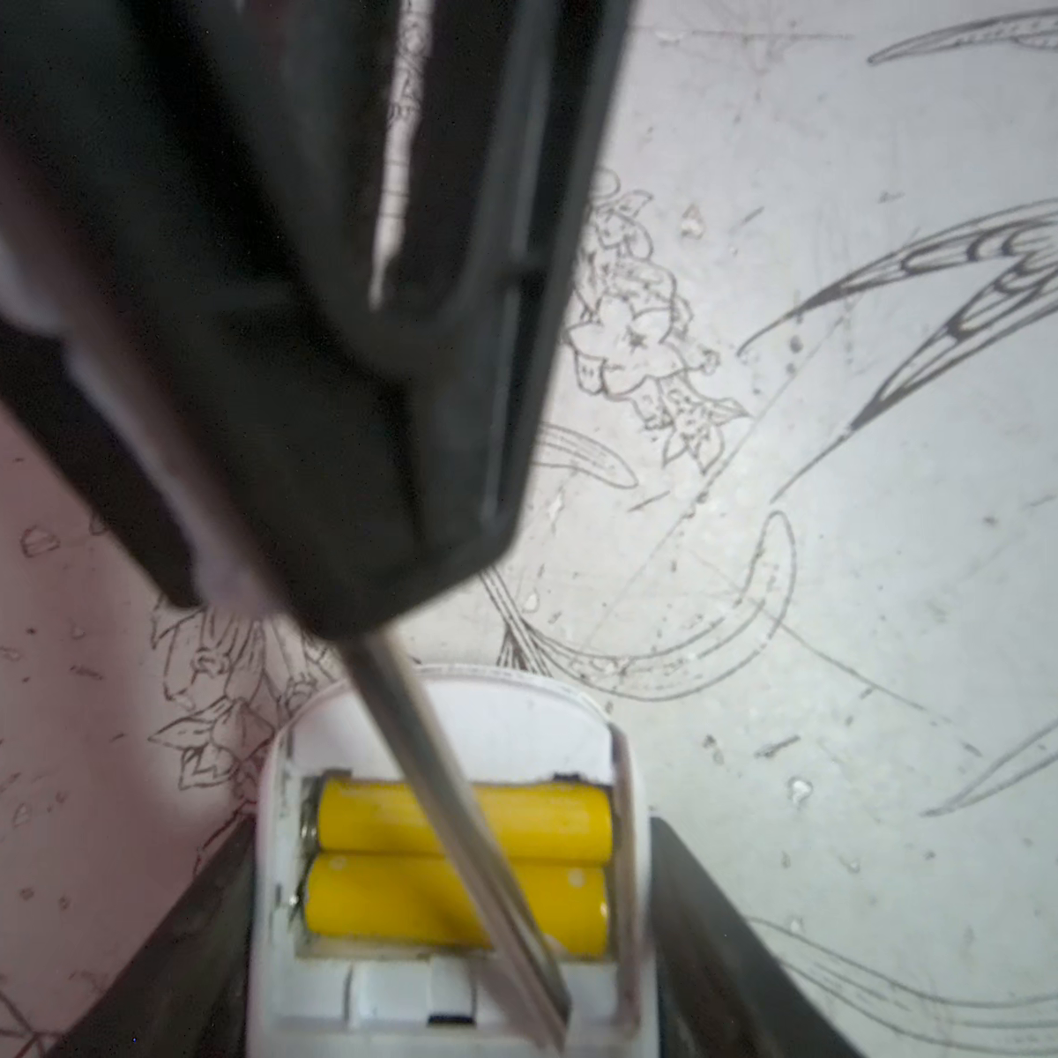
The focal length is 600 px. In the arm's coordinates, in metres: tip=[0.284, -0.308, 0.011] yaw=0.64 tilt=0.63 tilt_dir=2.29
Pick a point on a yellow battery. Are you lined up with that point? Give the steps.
Yellow battery: at (374, 897)
Where the gripper would land if lowered straight down: (445, 861)
Gap right in the picture ≈ -0.009 m
Gap up in the picture ≈ 0.000 m
Picture right, in the arm's axes = (cos(yaw), sin(yaw)) = (cos(0.64), sin(0.64)) = (0.802, 0.597)
Picture up, in the arm's axes = (-sin(yaw), cos(yaw)) = (-0.597, 0.802)
Move = gap right * picture right + gap up * picture up = -0.009 * (0.802, 0.597) + 0.000 * (-0.597, 0.802) = (-0.007, -0.005) m
New position = tip + move = (0.284, -0.308) + (-0.007, -0.005) = (0.277, -0.313) m
Length of the move = sqrt((-0.007)^2 + (-0.005)^2) = 0.009 m
Lined up (within 0.02 m)? 0.009 < 0.02, so yes
